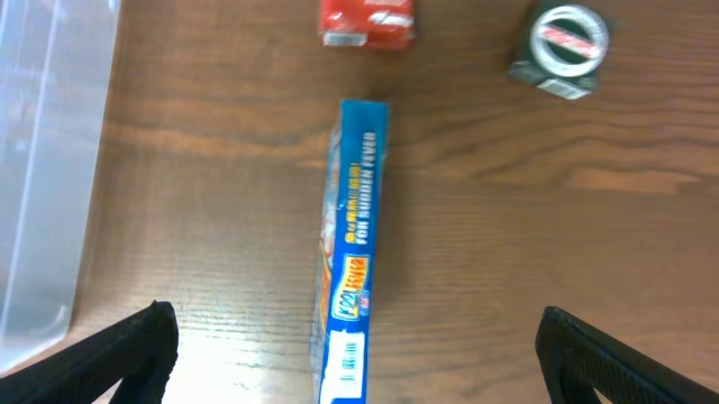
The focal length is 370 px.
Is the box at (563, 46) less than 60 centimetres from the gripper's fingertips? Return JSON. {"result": true}
